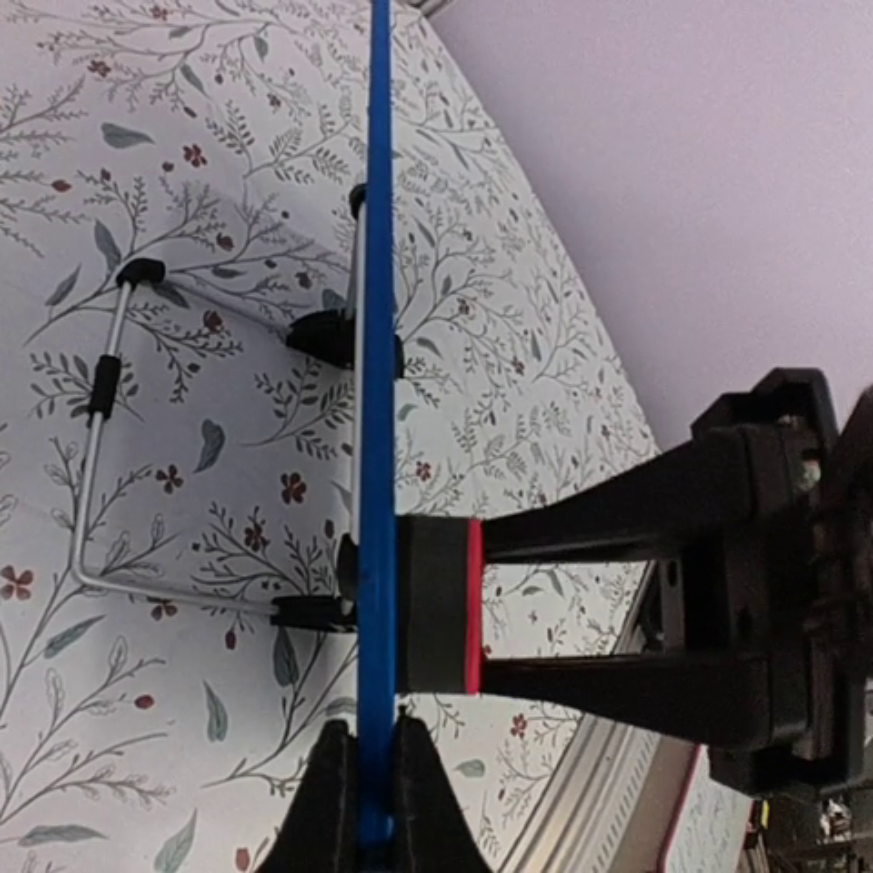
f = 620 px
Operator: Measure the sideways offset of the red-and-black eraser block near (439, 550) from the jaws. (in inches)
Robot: 0.5 inches right
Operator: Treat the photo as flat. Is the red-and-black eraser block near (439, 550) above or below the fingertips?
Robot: above
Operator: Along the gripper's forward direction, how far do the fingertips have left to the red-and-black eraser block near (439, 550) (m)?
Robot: 0.038 metres
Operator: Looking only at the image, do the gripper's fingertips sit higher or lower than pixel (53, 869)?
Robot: higher
